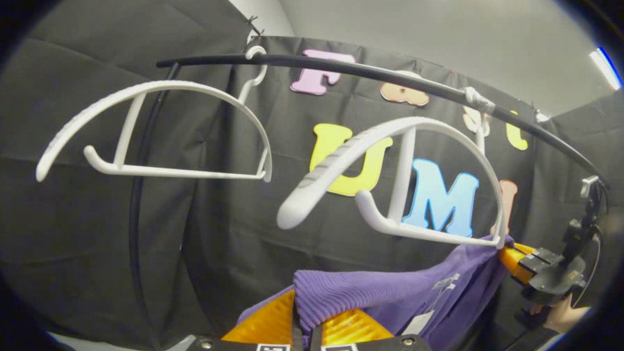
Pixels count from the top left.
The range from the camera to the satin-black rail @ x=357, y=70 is 9 in.
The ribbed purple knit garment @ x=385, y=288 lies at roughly 5 in from the camera.
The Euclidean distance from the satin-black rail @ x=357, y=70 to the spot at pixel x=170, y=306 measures 44 in.
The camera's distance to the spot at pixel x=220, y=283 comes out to 29 in.
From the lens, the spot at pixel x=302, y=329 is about 3 in away.
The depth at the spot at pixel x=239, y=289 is 28 in.
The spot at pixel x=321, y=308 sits 4 in from the camera.
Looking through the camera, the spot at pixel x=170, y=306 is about 26 in away.
